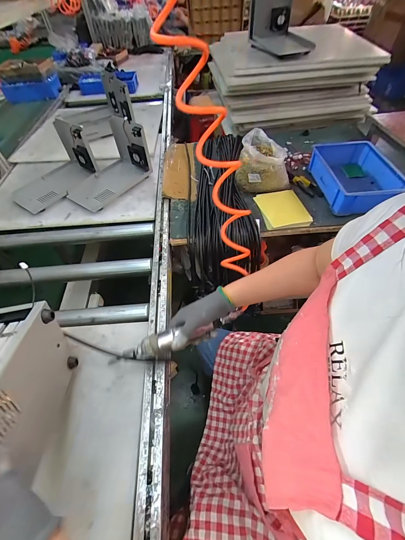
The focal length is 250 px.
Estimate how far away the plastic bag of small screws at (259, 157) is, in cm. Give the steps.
Edge pixels: (260, 128), (260, 193)
Real span ≈ 21.9 cm
Apparent span = 193 − 128 = 65 px
Depth = focal length × real span / apparent span = 250 × 21.9 / 65 = 84.2 cm
